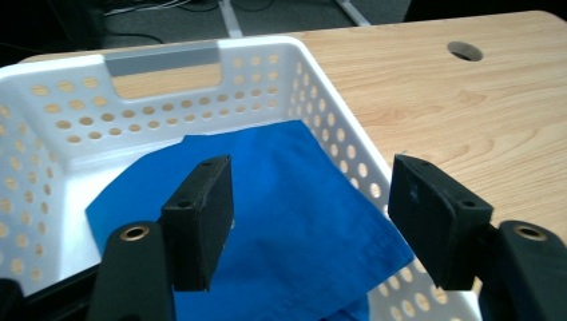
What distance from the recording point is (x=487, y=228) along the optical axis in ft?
0.22

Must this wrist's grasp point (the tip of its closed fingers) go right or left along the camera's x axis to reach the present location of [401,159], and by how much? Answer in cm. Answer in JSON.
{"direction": "right", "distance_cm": 2.8}

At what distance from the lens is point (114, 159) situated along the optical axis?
0.24 metres

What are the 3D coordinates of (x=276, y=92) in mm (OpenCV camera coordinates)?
(-7, -62, 264)

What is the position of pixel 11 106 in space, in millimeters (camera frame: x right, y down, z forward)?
(-175, -35, 186)

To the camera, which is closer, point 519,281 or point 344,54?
point 519,281

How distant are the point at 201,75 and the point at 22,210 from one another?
0.21m

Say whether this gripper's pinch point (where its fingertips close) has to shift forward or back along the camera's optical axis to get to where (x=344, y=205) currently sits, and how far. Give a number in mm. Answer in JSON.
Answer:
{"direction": "forward", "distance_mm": 57}

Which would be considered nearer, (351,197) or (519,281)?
(519,281)

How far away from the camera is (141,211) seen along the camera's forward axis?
182 millimetres

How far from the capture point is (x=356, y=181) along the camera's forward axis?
18.5 centimetres

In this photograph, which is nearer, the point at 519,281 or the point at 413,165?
the point at 519,281

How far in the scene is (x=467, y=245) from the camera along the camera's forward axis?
69 mm

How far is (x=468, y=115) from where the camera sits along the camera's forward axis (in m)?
0.32

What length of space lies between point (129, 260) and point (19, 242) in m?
0.16

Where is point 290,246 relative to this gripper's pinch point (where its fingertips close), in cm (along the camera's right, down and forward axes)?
(-0.6, 4.2, 5.4)

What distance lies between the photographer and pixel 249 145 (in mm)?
216

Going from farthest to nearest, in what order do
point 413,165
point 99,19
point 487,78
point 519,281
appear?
point 99,19 → point 487,78 → point 413,165 → point 519,281

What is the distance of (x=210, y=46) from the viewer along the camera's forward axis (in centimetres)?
21.7

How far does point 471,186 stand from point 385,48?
22.0cm

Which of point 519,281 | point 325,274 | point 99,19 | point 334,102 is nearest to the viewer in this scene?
point 519,281

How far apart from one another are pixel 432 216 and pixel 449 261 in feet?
0.04

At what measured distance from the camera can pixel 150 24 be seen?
149.5 centimetres

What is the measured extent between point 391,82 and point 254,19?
148.1 centimetres

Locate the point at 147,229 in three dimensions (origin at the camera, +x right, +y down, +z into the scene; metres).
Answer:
(-0.031, 0.016, 0.067)

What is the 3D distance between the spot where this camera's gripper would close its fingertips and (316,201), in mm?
67

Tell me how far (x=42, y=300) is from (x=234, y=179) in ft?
0.46
